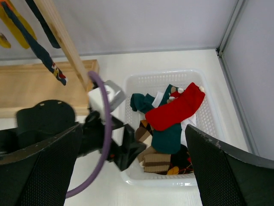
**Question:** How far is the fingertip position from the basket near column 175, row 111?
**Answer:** 40.9 cm

